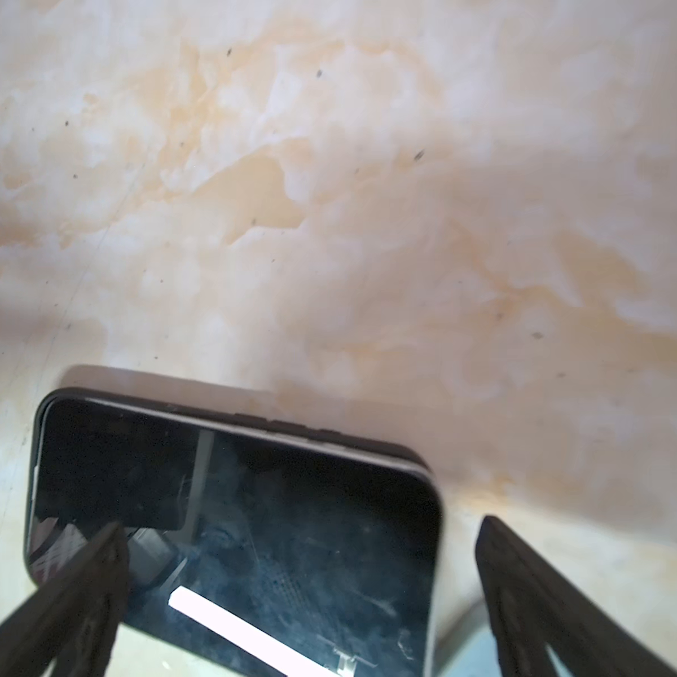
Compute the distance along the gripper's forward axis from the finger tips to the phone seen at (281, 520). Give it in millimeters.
27 millimeters.
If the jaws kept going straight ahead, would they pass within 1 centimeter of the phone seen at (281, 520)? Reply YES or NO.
NO.
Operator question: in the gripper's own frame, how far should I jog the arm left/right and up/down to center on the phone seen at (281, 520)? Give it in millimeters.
4 millimeters to the left, then 25 millimeters down.
